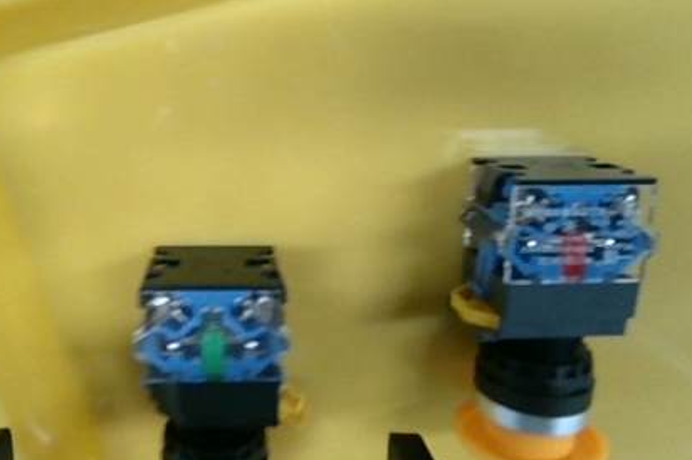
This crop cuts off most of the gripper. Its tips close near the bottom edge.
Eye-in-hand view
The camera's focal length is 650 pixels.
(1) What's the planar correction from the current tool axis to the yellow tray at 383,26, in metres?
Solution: Right: 0.044 metres, then up: 0.106 metres
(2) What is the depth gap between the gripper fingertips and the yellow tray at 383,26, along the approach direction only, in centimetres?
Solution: 0.9 centimetres
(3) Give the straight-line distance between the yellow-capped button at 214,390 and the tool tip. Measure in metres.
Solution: 0.019 metres
